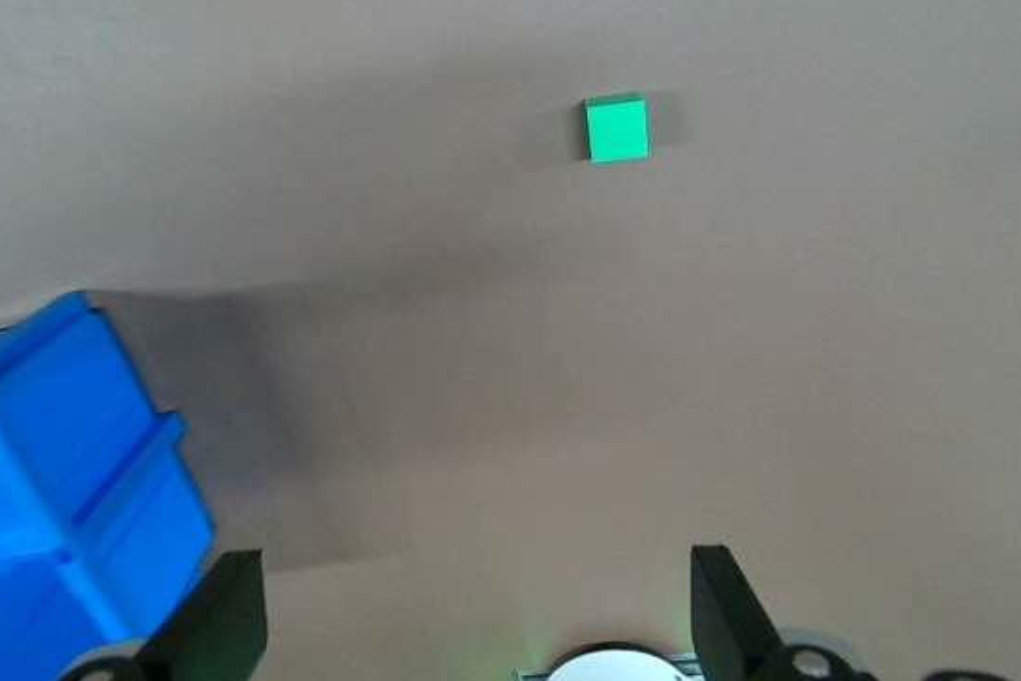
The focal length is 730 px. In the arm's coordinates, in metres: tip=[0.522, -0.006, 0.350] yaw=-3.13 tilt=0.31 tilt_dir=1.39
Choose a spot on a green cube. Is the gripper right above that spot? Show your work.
Green cube: at (616, 128)
Where the gripper would land: (535, 170)
Offset right in the picture ≈ 0.051 m
Offset up in the picture ≈ 0.032 m
Picture right, in the arm's axes = (cos(yaw), sin(yaw)) = (cos(-3.13), sin(-3.13)) = (-1.000, -0.012)
Picture up, in the arm's axes = (-sin(yaw), cos(yaw)) = (0.012, -1.000)
Move = offset right * picture right + offset up * picture up = 0.051 * (-1.000, -0.012) + 0.032 * (0.012, -1.000) = (-0.051, -0.033) m
Target = tip + move = (0.522, -0.006) + (-0.051, -0.033) = (0.471, -0.039) m
Length of the move = sqrt((-0.051)^2 + (-0.033)^2) = 0.061 m
Lined up (within 0.02 m)? 0.061 >= 0.02, so no
